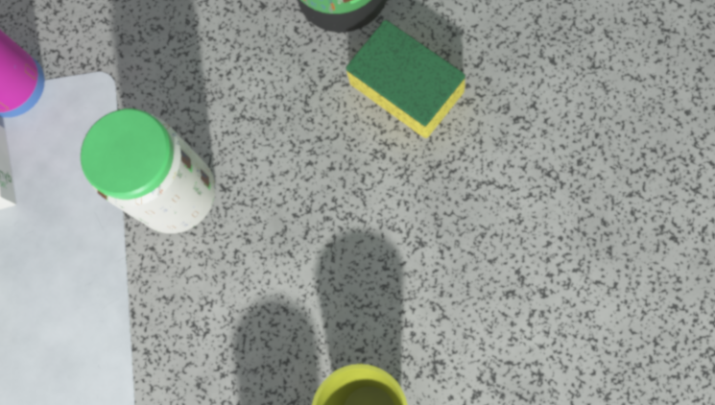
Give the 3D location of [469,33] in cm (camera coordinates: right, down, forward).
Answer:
(10.3, -15.5, 78.7)

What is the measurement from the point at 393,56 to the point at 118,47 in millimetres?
269

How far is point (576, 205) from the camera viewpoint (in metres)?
0.740

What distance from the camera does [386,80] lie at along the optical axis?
743 mm

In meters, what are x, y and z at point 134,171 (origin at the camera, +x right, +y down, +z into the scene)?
(-0.167, -0.023, 0.647)

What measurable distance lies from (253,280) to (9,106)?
0.279 m

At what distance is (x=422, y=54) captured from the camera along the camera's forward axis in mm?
745

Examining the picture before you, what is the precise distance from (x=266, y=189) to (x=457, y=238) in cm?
17.5

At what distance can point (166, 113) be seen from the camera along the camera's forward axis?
0.798 meters

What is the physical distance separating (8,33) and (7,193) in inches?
6.60

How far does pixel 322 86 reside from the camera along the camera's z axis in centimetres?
78.9

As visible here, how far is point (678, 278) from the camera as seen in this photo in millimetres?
717

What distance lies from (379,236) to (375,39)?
172 mm

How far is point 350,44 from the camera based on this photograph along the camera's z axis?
0.796m

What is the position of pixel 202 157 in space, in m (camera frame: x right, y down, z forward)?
(-0.141, -0.041, 0.784)

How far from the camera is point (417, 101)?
2.412 ft

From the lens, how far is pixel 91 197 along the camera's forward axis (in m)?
0.785
